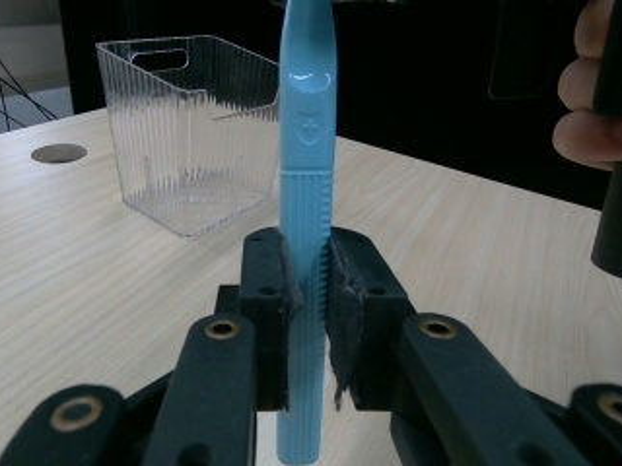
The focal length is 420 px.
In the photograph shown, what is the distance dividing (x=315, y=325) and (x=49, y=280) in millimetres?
209

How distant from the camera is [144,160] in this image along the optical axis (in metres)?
0.276

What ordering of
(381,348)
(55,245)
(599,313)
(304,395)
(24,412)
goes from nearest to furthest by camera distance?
(381,348) → (304,395) → (24,412) → (55,245) → (599,313)

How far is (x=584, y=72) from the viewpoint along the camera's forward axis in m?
0.135

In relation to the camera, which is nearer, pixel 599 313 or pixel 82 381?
pixel 82 381

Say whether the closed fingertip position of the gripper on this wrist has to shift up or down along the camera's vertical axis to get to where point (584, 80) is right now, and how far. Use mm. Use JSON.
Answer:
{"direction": "up", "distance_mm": 53}

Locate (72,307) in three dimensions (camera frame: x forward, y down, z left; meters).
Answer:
(0.220, 0.041, 0.131)

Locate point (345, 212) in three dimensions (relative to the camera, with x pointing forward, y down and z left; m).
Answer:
(0.358, -0.017, -0.027)

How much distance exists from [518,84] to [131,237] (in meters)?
0.243

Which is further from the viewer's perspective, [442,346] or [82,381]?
[82,381]

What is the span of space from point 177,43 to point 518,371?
0.317m

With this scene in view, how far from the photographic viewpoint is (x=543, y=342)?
26.4 centimetres

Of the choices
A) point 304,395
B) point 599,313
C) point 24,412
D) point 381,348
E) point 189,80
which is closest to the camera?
point 381,348

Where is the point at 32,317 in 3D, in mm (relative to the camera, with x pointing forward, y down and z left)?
(209, 45, 148)

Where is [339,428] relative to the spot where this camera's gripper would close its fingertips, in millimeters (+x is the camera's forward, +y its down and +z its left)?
(78, 81, -13)

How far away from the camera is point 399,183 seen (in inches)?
16.65

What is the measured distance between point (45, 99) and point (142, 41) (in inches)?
59.69

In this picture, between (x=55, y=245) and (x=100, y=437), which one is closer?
(x=100, y=437)

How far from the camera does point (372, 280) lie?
0.077m

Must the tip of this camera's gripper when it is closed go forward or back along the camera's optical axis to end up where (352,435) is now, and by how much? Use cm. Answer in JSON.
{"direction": "forward", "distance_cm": 7.6}

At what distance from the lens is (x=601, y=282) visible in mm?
331

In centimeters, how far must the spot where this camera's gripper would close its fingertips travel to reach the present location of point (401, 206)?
28.3

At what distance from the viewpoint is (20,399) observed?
0.171 meters

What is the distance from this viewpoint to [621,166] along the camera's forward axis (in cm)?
13.4

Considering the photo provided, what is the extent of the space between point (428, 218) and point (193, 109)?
22.5 centimetres

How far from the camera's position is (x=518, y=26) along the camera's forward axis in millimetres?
132

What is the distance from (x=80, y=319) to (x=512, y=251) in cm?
31.3
